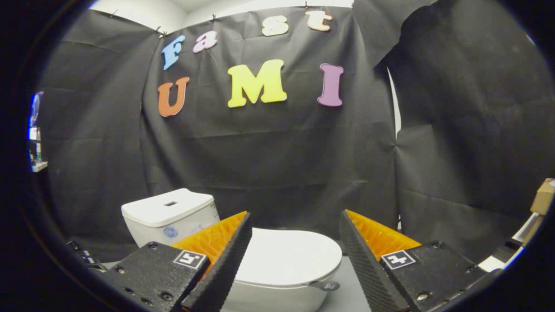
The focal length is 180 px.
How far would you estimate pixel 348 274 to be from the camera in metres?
0.635

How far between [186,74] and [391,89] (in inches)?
56.56

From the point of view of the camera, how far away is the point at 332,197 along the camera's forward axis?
43.33 inches

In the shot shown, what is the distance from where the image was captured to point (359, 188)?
100.4 cm

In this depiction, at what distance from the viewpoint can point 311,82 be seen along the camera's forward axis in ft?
3.294

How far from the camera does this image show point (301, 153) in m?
1.098

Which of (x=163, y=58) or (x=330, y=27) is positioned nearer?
(x=330, y=27)

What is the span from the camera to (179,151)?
3.974ft

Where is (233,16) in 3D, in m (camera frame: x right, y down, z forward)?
(-0.439, -1.326, 1.026)

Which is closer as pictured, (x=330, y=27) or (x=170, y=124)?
(x=330, y=27)

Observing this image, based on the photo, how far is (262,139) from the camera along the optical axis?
1116 mm

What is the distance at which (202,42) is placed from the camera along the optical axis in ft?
3.536

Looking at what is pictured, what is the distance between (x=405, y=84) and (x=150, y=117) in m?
1.735

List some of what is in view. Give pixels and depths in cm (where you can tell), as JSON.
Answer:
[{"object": "white tank", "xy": [169, 216], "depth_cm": 44.4}, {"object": "bowl", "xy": [277, 299]}, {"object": "cardboard box", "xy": [544, 196]}]

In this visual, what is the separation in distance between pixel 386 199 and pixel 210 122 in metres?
1.240

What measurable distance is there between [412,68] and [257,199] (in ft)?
4.094

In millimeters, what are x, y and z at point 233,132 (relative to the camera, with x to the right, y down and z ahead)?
(-290, -168, 1137)
